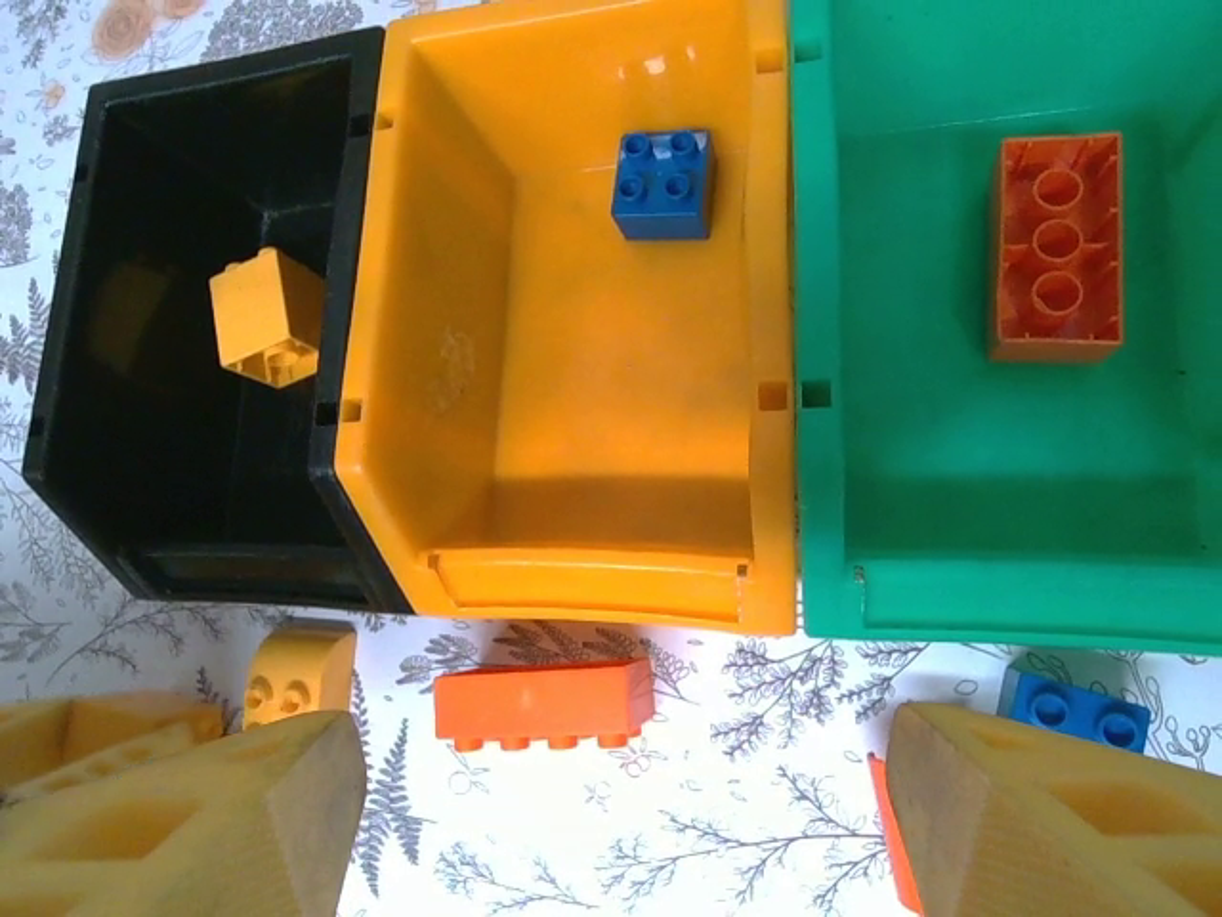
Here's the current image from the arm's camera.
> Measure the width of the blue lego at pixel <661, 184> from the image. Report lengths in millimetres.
32 millimetres
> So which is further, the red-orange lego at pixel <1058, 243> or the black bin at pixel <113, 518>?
the black bin
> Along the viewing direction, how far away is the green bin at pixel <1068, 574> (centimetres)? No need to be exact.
18 centimetres
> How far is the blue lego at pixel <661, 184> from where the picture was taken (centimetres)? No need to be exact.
25 centimetres
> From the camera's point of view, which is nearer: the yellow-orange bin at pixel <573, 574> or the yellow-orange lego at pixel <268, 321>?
the yellow-orange bin
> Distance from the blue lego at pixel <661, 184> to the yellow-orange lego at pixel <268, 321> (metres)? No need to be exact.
0.15 metres
